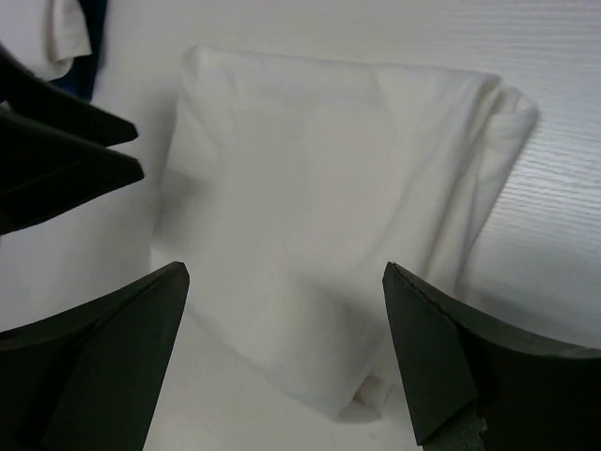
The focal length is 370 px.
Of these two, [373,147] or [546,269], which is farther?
[373,147]

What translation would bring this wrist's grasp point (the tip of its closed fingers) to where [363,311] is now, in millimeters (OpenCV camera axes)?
(49, 38, 101)

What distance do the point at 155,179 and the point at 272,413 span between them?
0.826 feet

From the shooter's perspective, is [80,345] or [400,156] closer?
[80,345]

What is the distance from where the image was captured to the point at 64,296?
1.620 ft

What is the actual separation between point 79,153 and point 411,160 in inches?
8.04

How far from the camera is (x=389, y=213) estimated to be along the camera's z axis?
0.241 meters

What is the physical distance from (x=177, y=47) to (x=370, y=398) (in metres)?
0.356

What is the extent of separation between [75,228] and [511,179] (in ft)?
1.616

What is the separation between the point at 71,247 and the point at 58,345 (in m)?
0.481

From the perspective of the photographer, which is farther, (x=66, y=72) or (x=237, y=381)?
(x=66, y=72)

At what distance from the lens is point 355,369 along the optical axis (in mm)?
255

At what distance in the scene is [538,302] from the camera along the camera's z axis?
0.639 feet

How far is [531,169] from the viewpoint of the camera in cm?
19.6

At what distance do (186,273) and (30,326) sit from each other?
0.230 ft

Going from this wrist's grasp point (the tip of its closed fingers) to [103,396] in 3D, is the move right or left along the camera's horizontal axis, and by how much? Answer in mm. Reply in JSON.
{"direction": "left", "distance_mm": 41}

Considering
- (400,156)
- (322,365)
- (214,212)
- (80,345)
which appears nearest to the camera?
(80,345)

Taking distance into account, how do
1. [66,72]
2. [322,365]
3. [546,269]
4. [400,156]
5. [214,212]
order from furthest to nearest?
[66,72]
[214,212]
[322,365]
[400,156]
[546,269]

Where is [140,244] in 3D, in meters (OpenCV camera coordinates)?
(-0.173, 0.015, 0.394)

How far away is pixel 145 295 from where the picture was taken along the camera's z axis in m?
0.109

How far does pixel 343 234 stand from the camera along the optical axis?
0.260 meters

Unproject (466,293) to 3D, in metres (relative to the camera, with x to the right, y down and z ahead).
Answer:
(0.097, 0.037, 0.215)

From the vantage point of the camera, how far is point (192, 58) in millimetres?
346

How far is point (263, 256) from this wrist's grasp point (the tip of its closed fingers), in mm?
152

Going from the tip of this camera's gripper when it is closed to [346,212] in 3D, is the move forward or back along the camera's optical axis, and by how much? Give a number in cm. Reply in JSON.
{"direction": "forward", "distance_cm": 10.9}

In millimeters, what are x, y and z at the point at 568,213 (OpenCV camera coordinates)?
(138, -9, 187)

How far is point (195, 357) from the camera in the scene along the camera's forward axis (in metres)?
0.347
